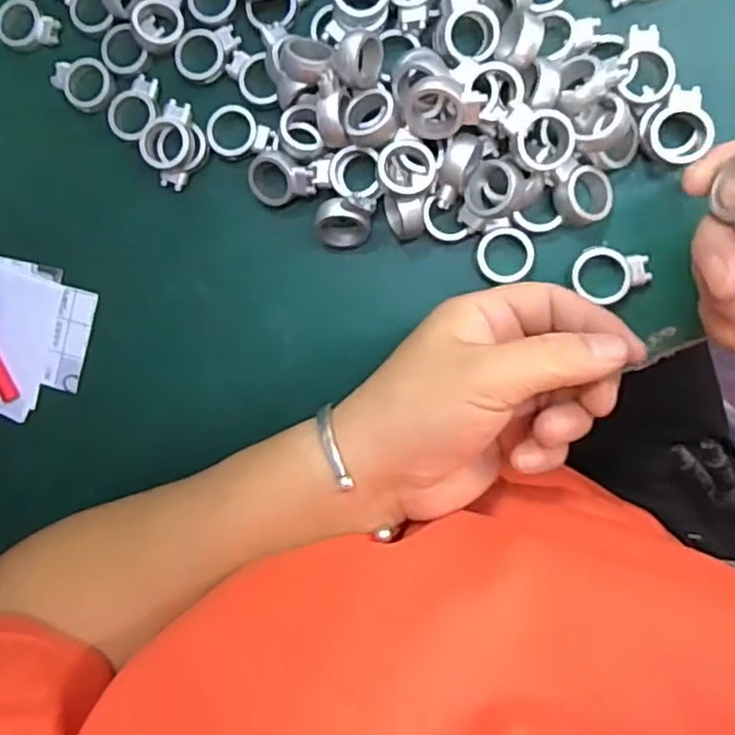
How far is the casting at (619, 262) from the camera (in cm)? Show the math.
Edge pixels: (570, 276), (652, 276)
Real size ≈ 3.7 cm
Size in the image = 652 - 570 = 82 px
Focal length ≈ 660 px
Distance from the camera = focal length · real size / size in the image = 660 · 3.7 / 82 = 29.8 cm
